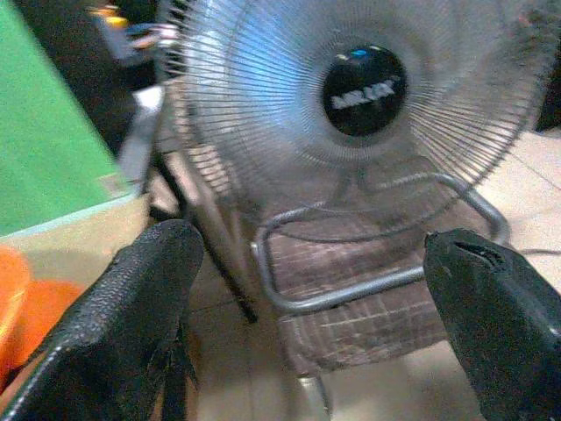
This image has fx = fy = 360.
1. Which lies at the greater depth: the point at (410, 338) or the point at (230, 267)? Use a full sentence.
Comparing how far the point at (410, 338) and the point at (230, 267) are from the camera, the farther is the point at (230, 267).
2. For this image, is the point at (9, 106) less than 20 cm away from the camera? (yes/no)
no
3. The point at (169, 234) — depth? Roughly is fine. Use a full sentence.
The distance from the camera to the point at (169, 234) comes out to 8 cm.
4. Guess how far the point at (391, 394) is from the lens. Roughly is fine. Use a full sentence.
In this image, the depth of the point at (391, 394) is roughly 78 cm.
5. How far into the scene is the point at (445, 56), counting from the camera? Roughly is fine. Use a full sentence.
Measured from the camera, the point at (445, 56) is 34 cm away.
